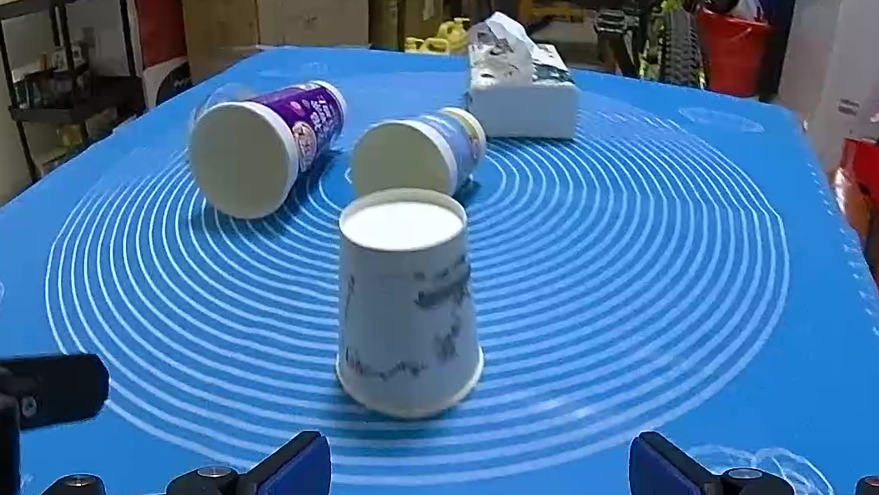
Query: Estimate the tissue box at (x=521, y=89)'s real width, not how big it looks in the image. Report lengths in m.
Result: Somewhere near 0.084 metres.
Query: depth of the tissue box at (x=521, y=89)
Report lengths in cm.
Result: I'd estimate 48.3 centimetres.
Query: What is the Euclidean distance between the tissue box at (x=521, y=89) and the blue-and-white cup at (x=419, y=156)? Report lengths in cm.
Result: They're about 16.5 centimetres apart.
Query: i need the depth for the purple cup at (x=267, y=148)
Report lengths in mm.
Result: Roughly 362 millimetres.
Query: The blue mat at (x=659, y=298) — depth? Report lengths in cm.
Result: 33.8 centimetres or so.
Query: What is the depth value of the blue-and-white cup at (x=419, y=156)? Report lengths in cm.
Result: The depth is 35.8 centimetres.
